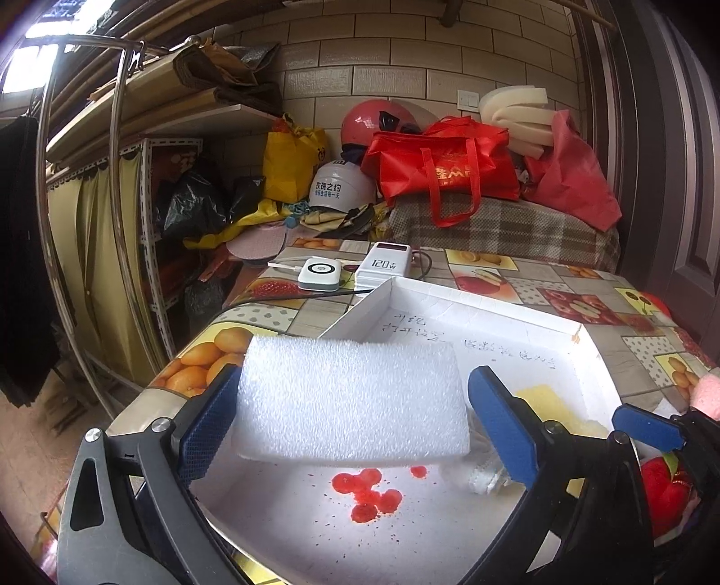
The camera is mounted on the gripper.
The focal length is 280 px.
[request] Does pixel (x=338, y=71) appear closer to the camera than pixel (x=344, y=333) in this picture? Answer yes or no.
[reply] no
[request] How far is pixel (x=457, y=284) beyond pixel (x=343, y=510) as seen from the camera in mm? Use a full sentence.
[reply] Taking pixel (x=343, y=510) as the reference, pixel (x=457, y=284) is farther away by 309 mm.
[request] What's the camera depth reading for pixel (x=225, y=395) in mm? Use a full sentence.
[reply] Relative to the camera, pixel (x=225, y=395) sits at a depth of 87 mm.
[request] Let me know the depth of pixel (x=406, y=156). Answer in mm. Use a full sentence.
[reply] The range from the camera to pixel (x=406, y=156) is 627 mm.
